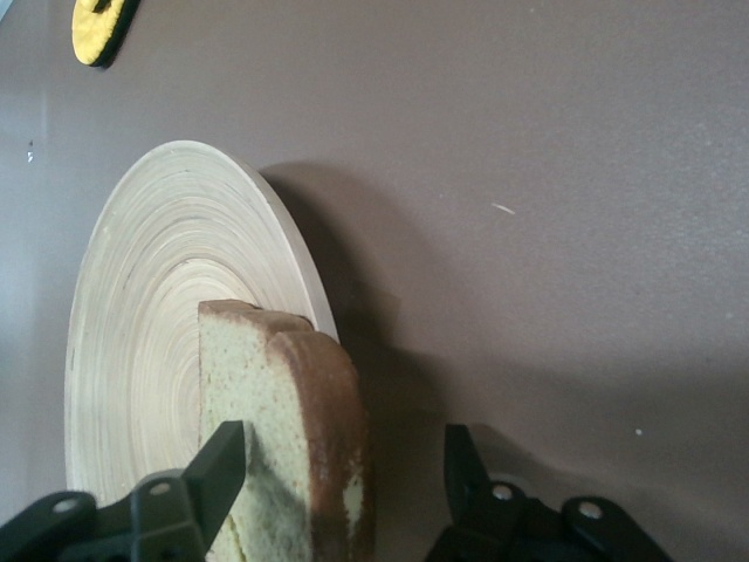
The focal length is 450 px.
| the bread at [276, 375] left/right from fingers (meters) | left by 0.02 |
